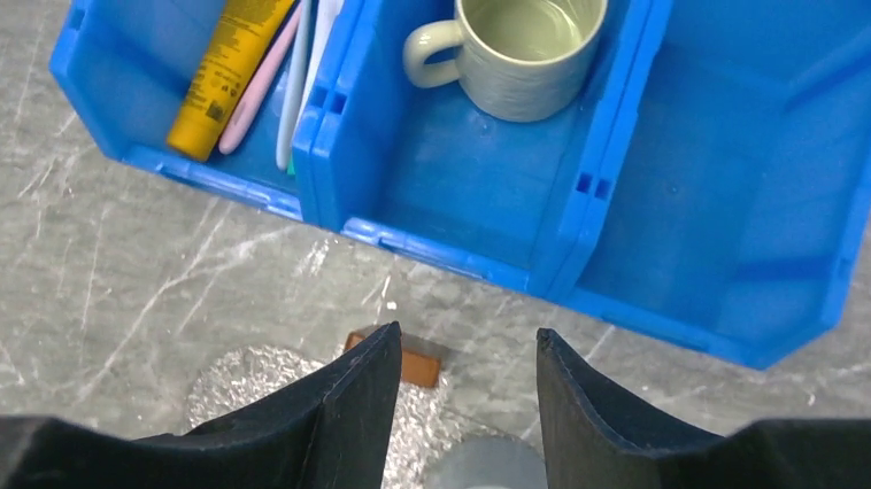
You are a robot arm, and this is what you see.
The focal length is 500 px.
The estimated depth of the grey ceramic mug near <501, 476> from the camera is 0.301 metres.
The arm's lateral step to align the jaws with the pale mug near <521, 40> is 0.032 metres right.
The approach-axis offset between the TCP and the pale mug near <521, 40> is 0.301 metres.
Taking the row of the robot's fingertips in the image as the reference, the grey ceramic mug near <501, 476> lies below it.
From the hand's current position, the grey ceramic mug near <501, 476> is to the right.
